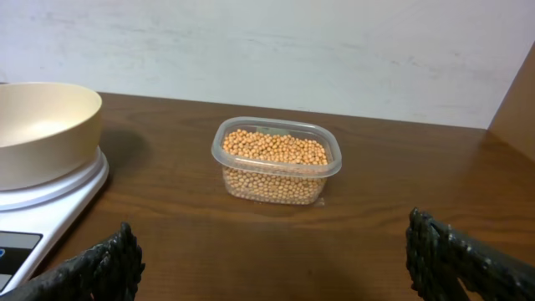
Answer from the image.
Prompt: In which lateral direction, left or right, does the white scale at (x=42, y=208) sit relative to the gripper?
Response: Looks like left.

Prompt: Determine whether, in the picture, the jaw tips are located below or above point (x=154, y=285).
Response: In the picture, the jaw tips are above point (x=154, y=285).

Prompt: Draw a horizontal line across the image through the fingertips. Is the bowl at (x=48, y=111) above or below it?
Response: The bowl at (x=48, y=111) appears above the fingertips in the image.

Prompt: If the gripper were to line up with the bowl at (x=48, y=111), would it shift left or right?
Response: Easy: left.

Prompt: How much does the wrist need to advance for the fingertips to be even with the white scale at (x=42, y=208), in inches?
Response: I'd say 6.0 inches.

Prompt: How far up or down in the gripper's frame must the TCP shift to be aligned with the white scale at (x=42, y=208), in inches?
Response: Go 3.9 inches down.

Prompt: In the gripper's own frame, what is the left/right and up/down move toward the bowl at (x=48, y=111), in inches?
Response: Shift 11.4 inches left and 1.2 inches down.

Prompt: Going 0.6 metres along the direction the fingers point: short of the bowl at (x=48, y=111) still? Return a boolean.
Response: false

